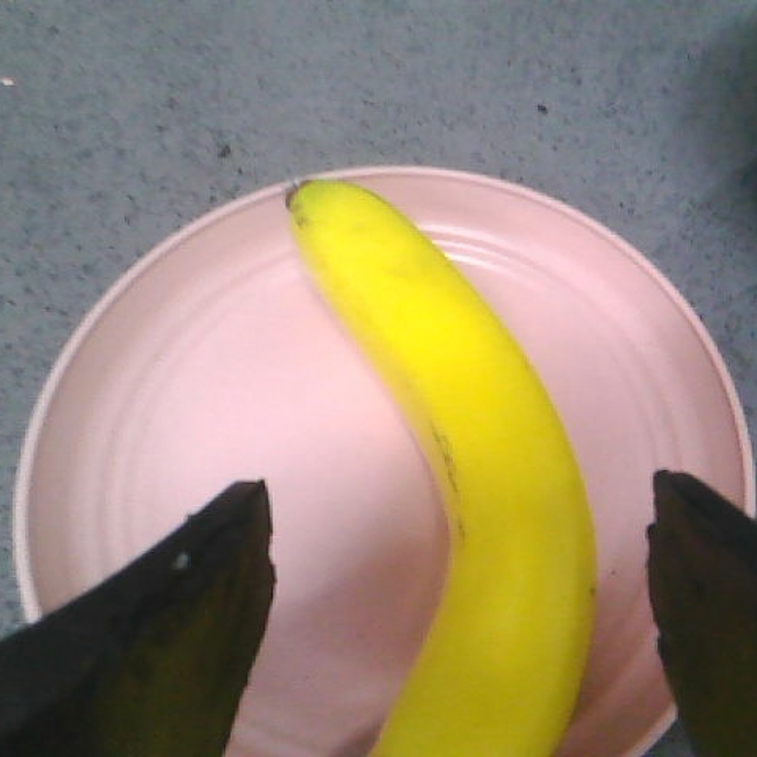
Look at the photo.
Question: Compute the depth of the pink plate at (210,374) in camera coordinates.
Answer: 240 millimeters.

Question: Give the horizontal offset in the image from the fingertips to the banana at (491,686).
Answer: I'd say 8 millimeters to the right.

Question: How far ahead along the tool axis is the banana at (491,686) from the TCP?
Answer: 30 millimeters or so.

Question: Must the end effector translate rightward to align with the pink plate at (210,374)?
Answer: no

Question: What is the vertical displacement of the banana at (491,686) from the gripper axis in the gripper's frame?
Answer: 52 millimeters down in the tool frame.

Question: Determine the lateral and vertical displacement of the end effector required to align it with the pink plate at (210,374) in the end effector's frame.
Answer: Move 74 millimeters to the left and 20 millimeters down.

